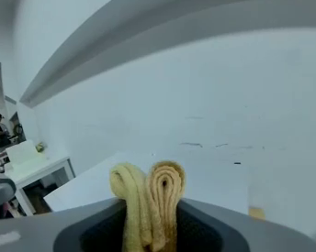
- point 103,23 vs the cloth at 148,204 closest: the cloth at 148,204
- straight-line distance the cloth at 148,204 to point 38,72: 115 cm
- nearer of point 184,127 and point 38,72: point 184,127
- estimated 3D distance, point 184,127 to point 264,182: 34 cm
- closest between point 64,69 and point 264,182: point 264,182
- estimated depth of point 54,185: 188 cm
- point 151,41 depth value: 48 cm
